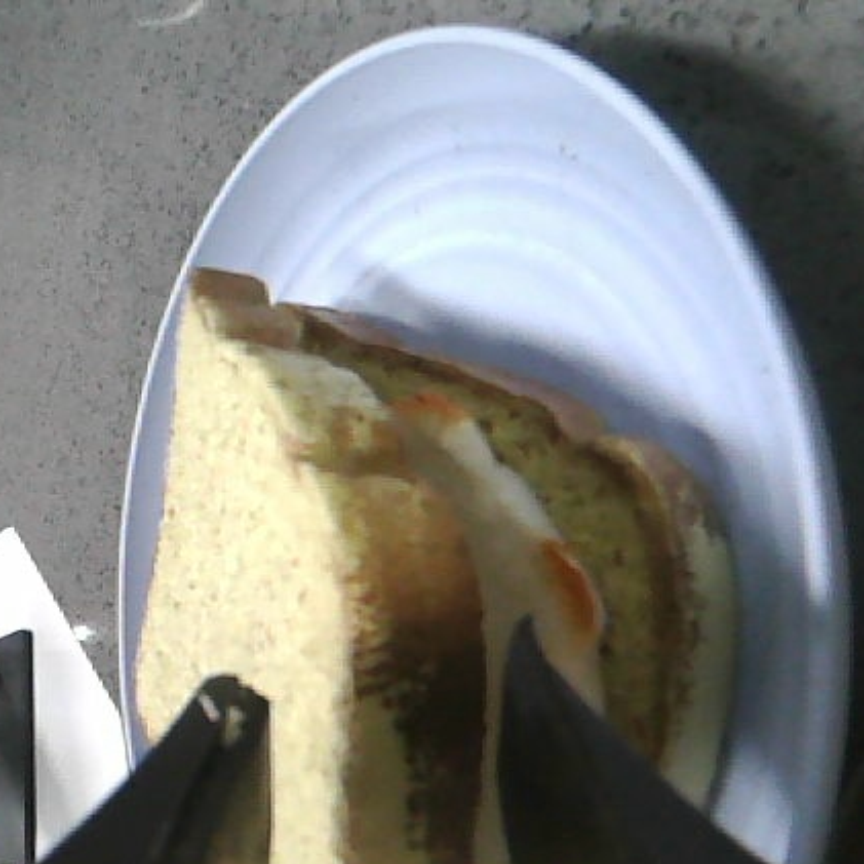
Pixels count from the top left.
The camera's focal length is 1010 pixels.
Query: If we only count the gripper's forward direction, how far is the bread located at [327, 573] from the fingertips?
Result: 0.6 centimeters.
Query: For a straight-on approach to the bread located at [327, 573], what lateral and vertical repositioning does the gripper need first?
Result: Shift it 0.7 centimeters to the left and 1.9 centimeters up.
